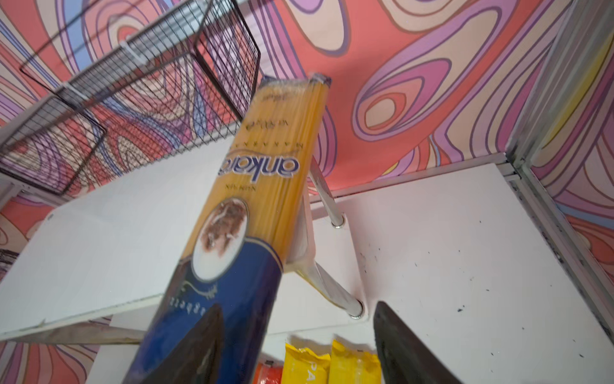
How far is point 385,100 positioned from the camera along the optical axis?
1.334ft

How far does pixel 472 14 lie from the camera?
30.1 cm

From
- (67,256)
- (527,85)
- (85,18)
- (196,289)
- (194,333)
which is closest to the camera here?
(194,333)

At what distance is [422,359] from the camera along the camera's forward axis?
0.204 feet

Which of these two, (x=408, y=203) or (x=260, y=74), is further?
(x=408, y=203)

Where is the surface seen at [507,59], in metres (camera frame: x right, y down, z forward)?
(0.338, -0.196, 0.341)

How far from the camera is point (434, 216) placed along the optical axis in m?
0.45

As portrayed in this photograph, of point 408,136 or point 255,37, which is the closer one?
point 255,37

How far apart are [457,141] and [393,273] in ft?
0.99

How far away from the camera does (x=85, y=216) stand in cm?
31.9

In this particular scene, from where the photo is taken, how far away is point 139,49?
311 millimetres

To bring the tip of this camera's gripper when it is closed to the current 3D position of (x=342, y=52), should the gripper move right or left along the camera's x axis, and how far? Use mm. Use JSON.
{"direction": "right", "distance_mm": 78}

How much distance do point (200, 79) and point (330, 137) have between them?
0.908ft

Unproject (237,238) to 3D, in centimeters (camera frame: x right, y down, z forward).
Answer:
(-3.7, 2.9, 13.9)

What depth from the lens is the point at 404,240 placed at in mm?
452

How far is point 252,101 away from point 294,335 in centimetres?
42.8

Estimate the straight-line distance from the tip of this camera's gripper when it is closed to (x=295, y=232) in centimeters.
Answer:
6.6

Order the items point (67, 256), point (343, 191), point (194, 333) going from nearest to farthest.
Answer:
point (194, 333) → point (67, 256) → point (343, 191)

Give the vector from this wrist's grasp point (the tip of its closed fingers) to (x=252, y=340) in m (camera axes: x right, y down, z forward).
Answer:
(-0.020, 0.021, 0.016)

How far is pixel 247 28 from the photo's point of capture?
315 mm

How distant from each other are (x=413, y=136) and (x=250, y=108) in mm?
390

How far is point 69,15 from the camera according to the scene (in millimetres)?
327

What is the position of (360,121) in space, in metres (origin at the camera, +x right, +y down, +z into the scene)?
(0.136, -0.134, 0.442)

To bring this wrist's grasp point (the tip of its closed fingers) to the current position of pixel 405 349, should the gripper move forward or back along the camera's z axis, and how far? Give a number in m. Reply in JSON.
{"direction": "back", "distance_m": 0.027}

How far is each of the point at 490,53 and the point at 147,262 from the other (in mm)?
536

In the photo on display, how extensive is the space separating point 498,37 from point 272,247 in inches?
17.44

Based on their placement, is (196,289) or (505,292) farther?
(505,292)
